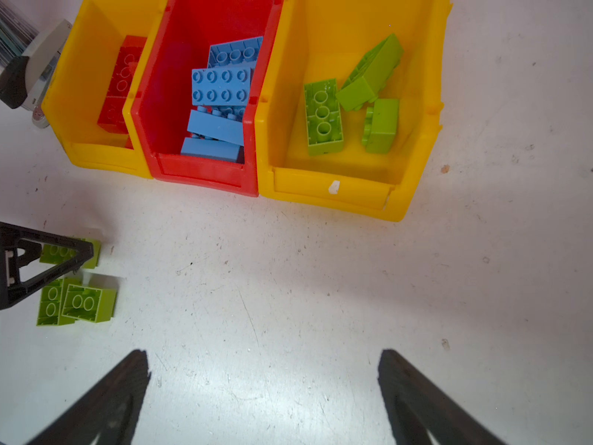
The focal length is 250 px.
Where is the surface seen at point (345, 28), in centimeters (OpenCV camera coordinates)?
(4.5, -17.4, 24.6)

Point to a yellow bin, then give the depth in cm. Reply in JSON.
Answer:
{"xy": [99, 158], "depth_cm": 25.2}

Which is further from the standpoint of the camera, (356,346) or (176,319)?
(176,319)

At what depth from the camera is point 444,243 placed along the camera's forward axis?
0.229 m

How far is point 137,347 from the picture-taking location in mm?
241

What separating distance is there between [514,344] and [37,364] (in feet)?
1.528

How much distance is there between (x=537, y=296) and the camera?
21.5 cm

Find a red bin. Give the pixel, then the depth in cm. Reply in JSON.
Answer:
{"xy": [203, 177], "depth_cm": 23.2}

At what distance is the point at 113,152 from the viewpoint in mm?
244

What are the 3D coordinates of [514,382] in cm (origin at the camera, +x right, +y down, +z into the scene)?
(15.4, 10.8, 20.5)

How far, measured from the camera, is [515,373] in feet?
0.677

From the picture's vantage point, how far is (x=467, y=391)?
0.678 ft

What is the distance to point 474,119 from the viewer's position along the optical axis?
24.8 cm

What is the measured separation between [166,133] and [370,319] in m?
0.256

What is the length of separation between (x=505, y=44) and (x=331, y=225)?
224 millimetres

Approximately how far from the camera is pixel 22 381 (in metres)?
0.248

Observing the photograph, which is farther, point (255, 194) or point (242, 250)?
point (242, 250)

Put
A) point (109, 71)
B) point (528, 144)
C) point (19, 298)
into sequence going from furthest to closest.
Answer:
point (109, 71) > point (528, 144) > point (19, 298)

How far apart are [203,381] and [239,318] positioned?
0.211 ft
